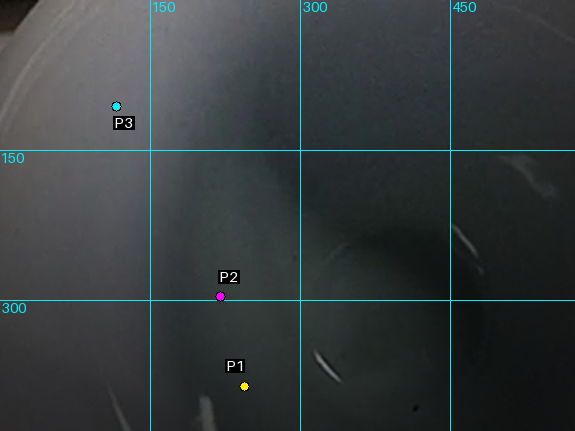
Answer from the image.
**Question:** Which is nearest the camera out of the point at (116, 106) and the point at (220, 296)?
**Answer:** The point at (116, 106) sits closer.

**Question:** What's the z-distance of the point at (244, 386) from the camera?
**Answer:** Close to 97 millimeters.

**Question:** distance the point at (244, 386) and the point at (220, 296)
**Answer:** It's about 14 millimeters.

